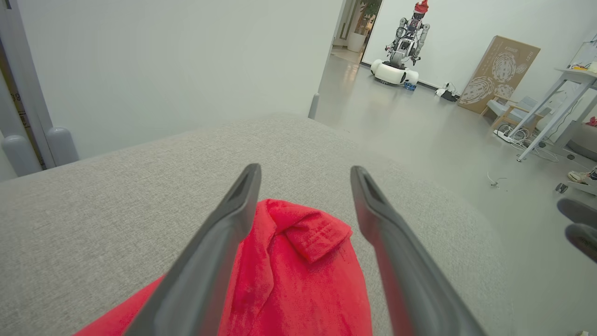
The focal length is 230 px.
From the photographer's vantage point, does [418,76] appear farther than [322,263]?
Yes

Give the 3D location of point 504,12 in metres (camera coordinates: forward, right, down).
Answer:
(2.470, 2.374, -1.705)

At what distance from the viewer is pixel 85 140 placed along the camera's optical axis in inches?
20.22

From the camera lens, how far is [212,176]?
26.1 centimetres

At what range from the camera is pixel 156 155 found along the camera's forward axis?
0.275 metres

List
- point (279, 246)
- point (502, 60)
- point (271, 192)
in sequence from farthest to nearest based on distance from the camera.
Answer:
point (502, 60) → point (271, 192) → point (279, 246)

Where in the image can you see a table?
(550,121)

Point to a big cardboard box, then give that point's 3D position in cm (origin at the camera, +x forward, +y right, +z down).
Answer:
(500,73), at (267.7, 247.1, -106.3)

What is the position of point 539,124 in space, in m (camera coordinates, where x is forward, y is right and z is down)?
(2.325, 2.597, -0.392)

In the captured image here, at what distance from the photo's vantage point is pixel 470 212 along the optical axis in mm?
344

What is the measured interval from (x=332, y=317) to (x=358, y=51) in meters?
4.262

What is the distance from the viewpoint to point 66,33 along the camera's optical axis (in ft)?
1.326

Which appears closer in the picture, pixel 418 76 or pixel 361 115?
pixel 361 115

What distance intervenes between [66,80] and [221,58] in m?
0.371

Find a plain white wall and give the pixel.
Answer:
(466, 21)

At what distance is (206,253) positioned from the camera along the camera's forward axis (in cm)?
6.4

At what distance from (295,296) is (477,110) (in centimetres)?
375.8

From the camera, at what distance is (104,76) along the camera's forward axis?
19.06 inches

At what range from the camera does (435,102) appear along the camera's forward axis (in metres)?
2.998

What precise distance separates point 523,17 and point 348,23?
2279mm

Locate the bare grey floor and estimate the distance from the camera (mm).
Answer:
[419, 140], 1823 mm
